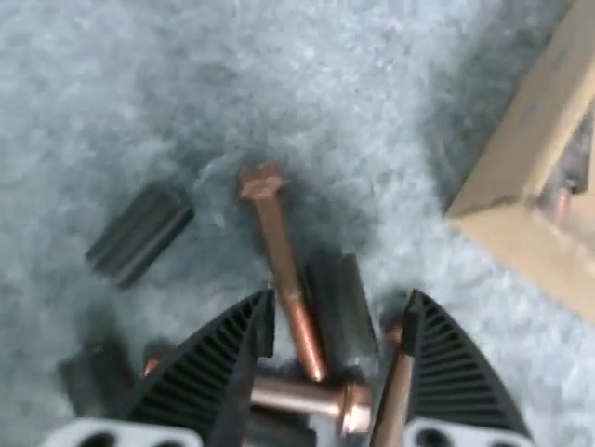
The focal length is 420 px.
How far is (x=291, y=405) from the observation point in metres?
0.138

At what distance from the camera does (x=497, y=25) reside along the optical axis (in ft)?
0.593

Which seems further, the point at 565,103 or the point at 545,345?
the point at 545,345

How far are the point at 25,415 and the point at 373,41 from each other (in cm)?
18.4

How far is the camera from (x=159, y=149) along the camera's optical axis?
0.502 ft

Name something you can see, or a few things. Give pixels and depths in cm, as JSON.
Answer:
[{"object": "sleeve", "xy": [339, 312], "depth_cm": 14.1}, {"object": "long bolt", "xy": [280, 252], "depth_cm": 14.6}]

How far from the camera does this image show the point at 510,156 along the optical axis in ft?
0.451

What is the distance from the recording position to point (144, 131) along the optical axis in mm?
153

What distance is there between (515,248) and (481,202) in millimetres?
22

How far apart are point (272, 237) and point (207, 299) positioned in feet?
0.105

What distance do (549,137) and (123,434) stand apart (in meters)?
0.124

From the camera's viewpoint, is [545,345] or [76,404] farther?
[545,345]

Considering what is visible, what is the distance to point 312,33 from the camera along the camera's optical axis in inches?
6.62

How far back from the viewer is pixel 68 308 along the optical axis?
0.467 ft

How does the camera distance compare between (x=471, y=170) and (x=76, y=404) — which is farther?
(x=471, y=170)

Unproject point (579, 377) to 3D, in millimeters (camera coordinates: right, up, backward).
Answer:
(104, -59, -162)

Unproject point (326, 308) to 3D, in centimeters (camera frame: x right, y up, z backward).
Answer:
(0.6, -2.9, -14.1)

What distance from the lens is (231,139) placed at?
0.516 feet
